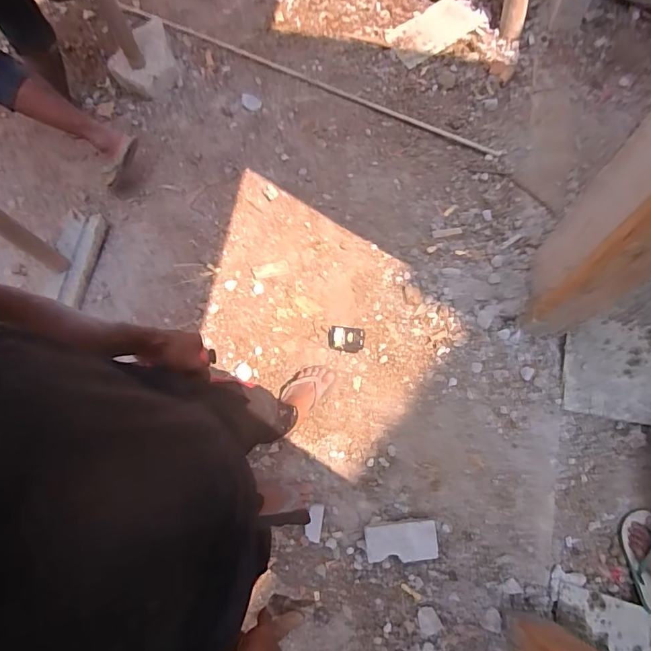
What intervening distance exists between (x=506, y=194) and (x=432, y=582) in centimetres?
121.8

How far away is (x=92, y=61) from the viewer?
1.826 meters

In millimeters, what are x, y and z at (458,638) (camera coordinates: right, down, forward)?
(338, 794, 1173)

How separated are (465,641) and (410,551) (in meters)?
0.247

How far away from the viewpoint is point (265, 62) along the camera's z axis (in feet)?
5.804

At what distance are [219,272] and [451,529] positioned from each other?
40.70 inches

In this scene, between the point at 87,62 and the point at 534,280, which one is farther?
the point at 87,62

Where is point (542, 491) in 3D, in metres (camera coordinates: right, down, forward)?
(0.617, 0.471, 1.315)

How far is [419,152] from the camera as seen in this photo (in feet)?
5.401

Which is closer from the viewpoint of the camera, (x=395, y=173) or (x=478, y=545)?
(x=478, y=545)

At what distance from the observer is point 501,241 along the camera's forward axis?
152.2cm

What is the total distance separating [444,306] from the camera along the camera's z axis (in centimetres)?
147.6

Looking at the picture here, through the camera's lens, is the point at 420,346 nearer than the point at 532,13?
Yes

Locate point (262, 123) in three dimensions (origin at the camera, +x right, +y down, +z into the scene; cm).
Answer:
(-21.4, -69.9, 168.8)

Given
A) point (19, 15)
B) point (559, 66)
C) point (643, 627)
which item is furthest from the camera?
point (559, 66)

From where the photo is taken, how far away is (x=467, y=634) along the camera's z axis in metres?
1.175

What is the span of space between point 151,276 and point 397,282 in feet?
2.532

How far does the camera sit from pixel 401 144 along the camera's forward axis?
165.7 centimetres

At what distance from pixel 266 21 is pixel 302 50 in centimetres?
17.4

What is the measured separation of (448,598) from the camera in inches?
47.70

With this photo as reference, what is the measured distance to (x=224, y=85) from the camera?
1729mm

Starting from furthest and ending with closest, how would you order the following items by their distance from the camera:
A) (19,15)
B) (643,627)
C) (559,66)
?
(559,66)
(19,15)
(643,627)

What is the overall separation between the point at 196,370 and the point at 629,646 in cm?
132.0
